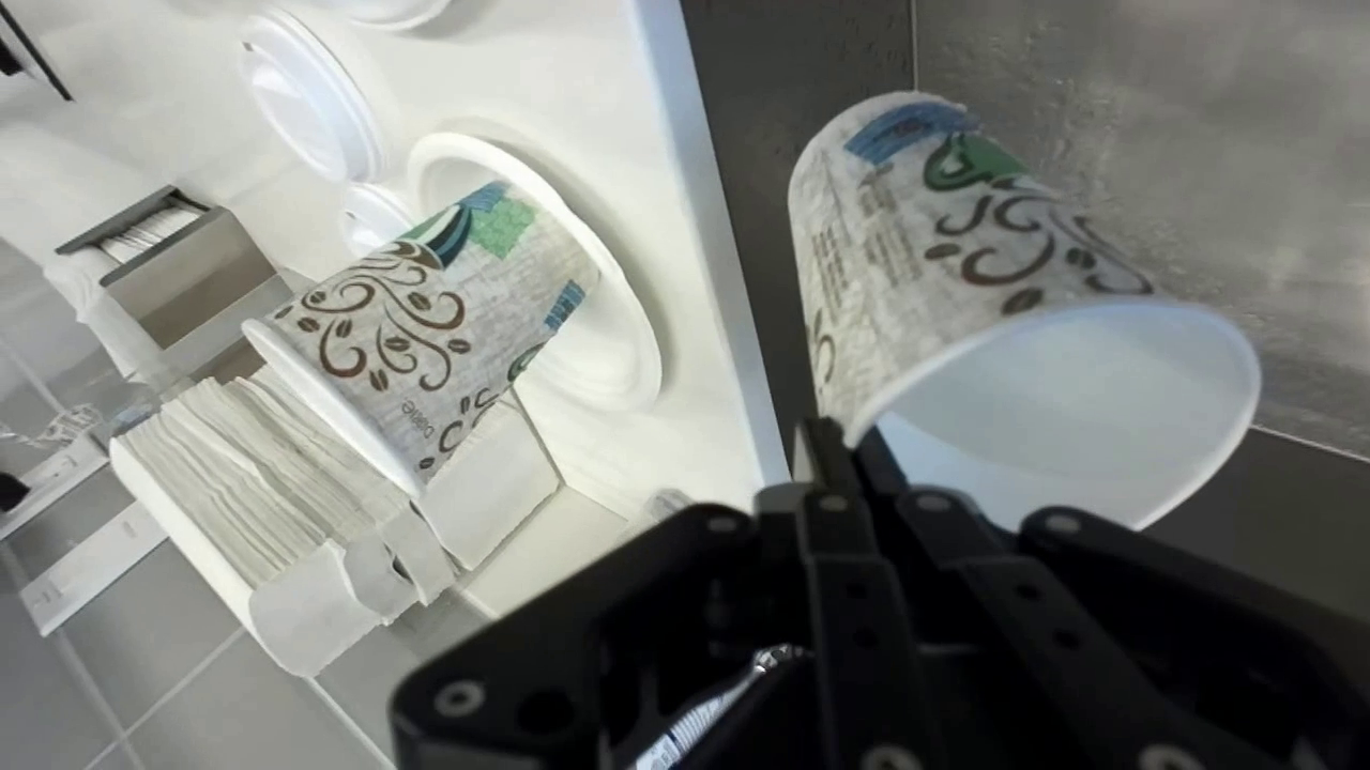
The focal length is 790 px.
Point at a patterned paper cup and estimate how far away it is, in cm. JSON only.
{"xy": [1053, 388], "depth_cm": 19.6}
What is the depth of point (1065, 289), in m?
0.141
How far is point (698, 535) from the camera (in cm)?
11.6
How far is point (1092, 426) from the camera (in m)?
0.188
